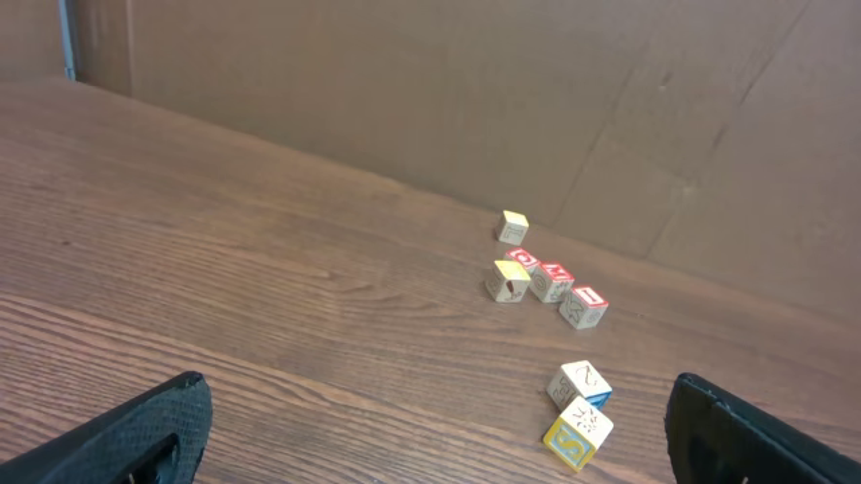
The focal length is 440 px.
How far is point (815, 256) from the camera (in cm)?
61.2
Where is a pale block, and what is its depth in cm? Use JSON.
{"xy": [579, 381], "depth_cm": 32.5}
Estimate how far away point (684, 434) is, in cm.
8.3
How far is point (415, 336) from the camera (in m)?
0.358
